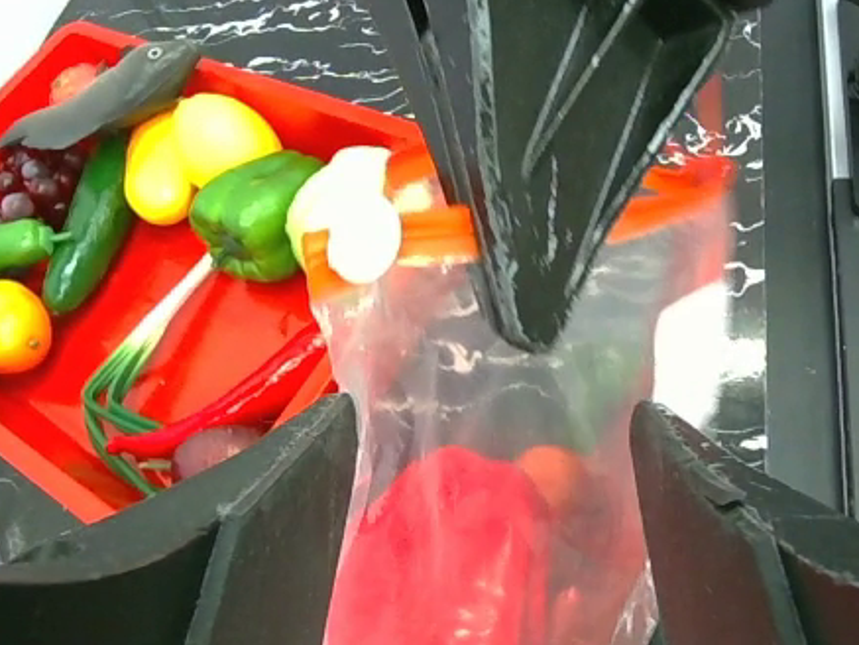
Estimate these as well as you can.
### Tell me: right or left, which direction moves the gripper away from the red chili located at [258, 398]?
right

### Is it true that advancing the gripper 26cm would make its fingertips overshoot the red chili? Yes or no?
yes

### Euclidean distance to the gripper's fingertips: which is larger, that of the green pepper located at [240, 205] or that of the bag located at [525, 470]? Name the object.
the green pepper

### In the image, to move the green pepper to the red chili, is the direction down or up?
down

